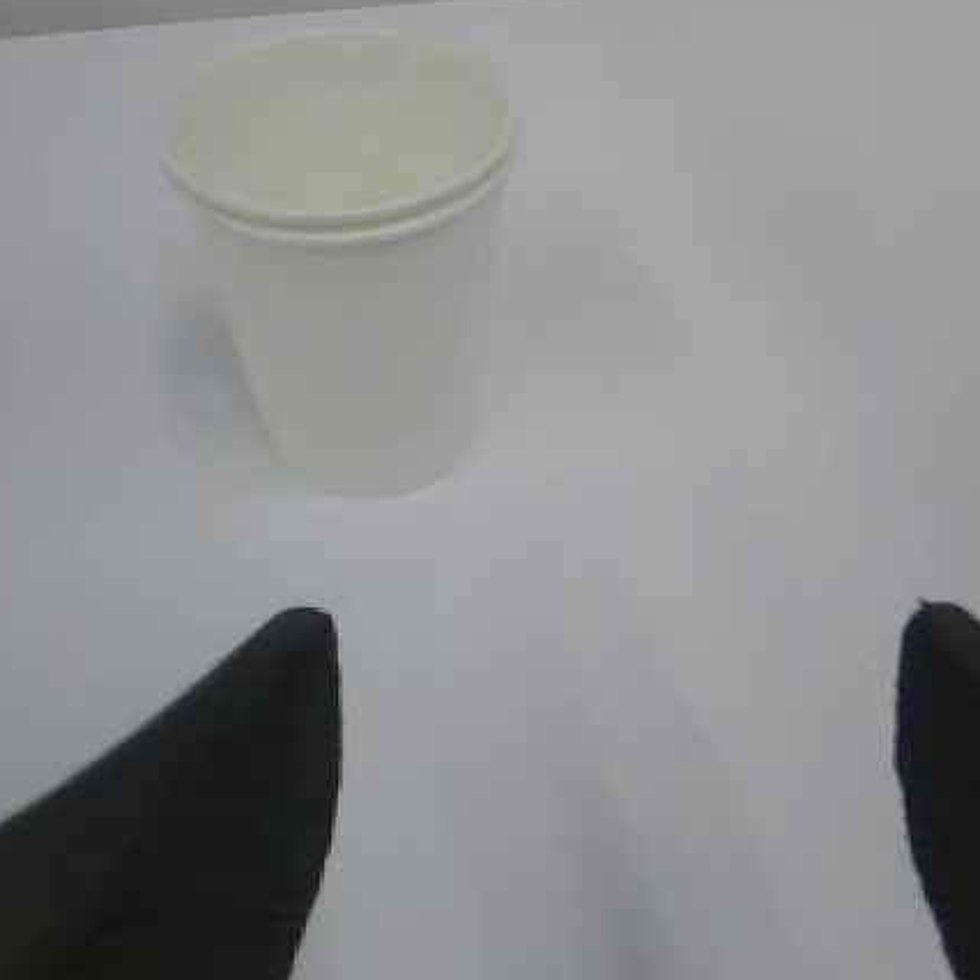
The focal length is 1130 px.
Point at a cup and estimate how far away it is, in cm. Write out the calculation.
Pixel: (337, 159)
Opposite edges: (303, 479), (350, 33)
Span in pixels = sqrt((350 - 303)^2 + (479 - 33)^2) = 448 px
True span ≈ 9.9 cm
Depth = focal length * true span / span in pixels = 1130 * 9.9 / 448 = 25.0 cm
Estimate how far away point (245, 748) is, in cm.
8.9
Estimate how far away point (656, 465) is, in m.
0.27
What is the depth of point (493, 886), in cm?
19.5
